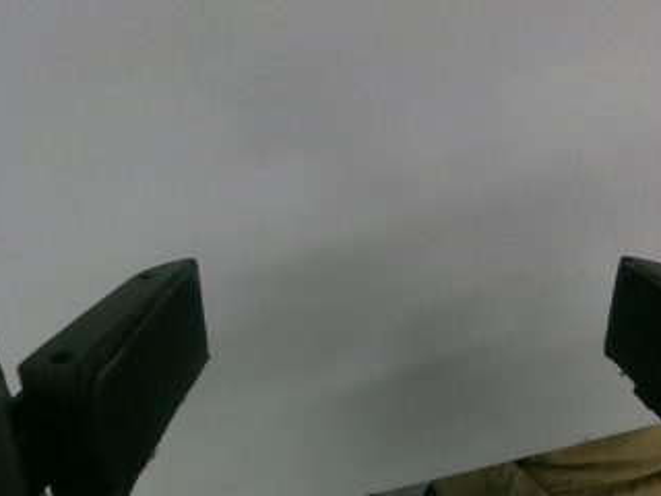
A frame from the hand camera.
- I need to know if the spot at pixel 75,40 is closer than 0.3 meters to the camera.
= yes
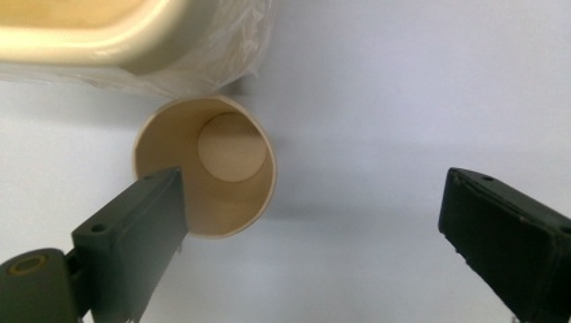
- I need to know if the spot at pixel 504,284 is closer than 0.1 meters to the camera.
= yes
